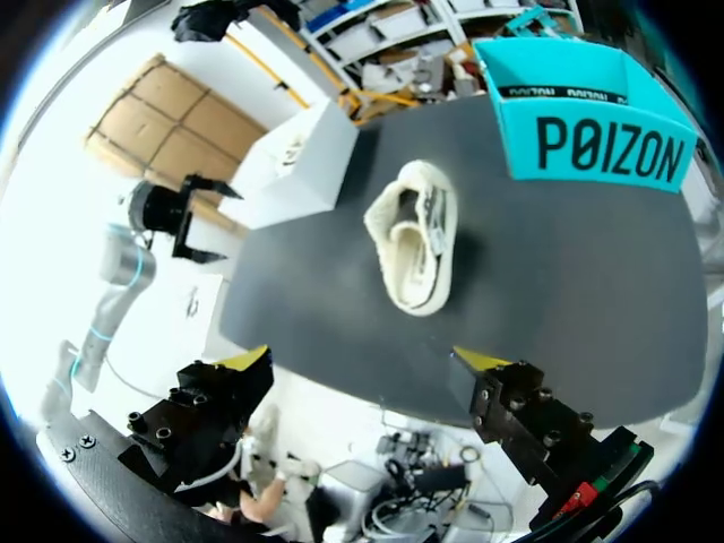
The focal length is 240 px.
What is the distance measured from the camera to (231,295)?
2.182ft

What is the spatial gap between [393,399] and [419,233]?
242 millimetres

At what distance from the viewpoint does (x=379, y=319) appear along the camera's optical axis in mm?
369

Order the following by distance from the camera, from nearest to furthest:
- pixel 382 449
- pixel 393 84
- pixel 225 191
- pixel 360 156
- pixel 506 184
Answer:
pixel 225 191
pixel 506 184
pixel 360 156
pixel 382 449
pixel 393 84

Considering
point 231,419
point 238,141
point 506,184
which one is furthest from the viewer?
point 238,141

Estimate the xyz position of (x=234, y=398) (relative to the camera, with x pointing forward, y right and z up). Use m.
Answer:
(0.069, -0.046, -0.047)

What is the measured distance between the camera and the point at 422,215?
0.277 metres

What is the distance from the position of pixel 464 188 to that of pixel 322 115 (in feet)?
1.250

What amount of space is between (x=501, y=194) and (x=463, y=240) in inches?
4.17

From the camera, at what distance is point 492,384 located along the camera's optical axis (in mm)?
68

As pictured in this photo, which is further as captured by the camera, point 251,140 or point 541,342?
point 251,140

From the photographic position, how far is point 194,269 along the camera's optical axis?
1.263 meters

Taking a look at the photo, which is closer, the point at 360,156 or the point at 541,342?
the point at 541,342

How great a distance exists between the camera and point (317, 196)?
0.496 m

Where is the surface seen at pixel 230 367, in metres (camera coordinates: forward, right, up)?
(0.078, -0.052, -0.039)

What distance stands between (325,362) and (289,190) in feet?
1.179

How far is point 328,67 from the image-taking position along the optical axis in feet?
5.691

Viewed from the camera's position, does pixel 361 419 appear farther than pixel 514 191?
Yes

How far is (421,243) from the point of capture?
0.342m

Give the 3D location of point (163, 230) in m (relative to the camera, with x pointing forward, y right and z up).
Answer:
(0.262, -0.295, 0.057)

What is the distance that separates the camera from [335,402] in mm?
1131

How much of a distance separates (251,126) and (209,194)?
62.0 centimetres

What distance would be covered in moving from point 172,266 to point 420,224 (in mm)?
1510
